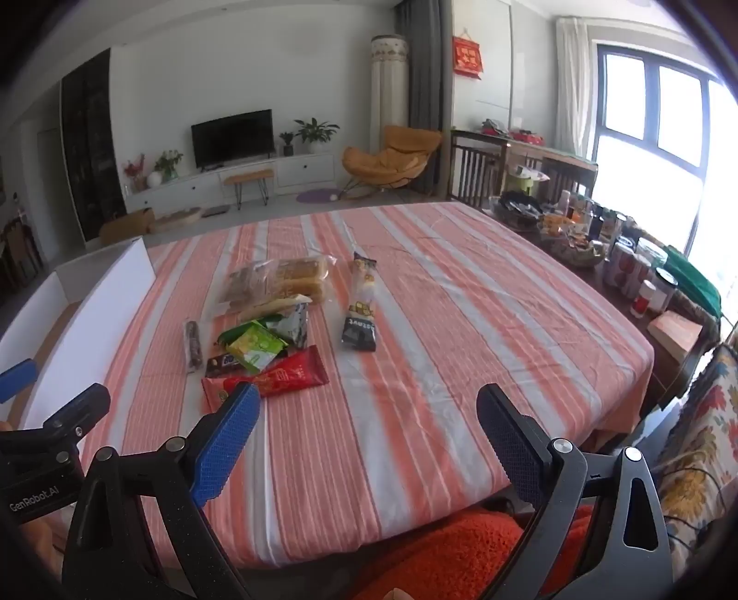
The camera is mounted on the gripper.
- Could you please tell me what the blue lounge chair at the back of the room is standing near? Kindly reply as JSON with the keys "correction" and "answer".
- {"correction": "The lounge chair at the back is tan or orange-brown, not blue.", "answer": "It is standing near a dark grey curtain and a tall pale column-shaped unit."}
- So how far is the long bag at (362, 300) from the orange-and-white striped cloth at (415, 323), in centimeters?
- About 7.9 cm.
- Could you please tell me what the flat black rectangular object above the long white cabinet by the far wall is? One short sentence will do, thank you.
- It is a television.
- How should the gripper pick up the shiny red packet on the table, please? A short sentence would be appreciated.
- Please grip it gently across its narrow width so that the packet and its contents aren't crushed.
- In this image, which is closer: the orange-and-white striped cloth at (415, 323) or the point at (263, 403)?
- The point at (263, 403).
